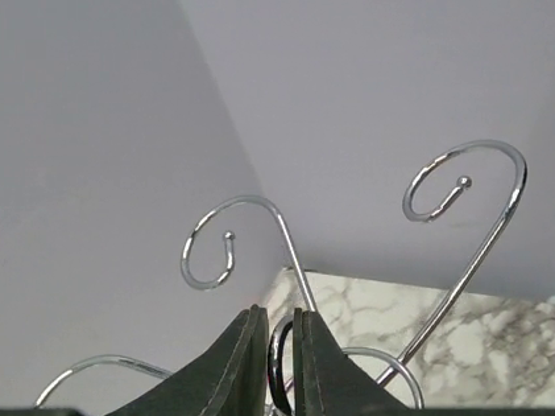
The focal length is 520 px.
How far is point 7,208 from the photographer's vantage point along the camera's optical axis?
43.1 centimetres

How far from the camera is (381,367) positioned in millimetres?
552

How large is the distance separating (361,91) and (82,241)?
0.31 meters

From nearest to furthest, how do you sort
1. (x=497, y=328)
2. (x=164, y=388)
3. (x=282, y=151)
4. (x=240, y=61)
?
(x=164, y=388)
(x=497, y=328)
(x=240, y=61)
(x=282, y=151)

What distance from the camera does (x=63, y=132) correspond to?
1.547 ft

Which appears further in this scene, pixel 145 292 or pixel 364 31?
pixel 145 292

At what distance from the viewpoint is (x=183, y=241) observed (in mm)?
595

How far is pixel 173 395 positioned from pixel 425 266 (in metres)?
0.61

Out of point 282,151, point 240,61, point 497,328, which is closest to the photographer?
point 497,328

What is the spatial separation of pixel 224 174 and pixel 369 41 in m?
0.24

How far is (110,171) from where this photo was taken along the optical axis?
51.1cm

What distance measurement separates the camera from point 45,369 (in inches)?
18.11

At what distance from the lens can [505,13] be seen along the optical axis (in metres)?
0.42

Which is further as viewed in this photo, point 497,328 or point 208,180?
point 208,180

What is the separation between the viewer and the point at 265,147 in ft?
2.16

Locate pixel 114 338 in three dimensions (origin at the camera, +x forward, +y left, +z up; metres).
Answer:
(0.518, 0.165, -0.132)

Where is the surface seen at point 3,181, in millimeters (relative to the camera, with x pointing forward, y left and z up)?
(429, 221, 20)

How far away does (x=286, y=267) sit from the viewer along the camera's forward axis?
2.470ft

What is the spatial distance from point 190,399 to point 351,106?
0.50 meters

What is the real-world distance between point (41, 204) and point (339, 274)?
430 mm

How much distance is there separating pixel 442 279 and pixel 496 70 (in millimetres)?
292

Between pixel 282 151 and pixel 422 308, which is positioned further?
pixel 282 151

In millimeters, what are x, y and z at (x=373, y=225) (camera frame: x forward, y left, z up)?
(656, -123, -23)
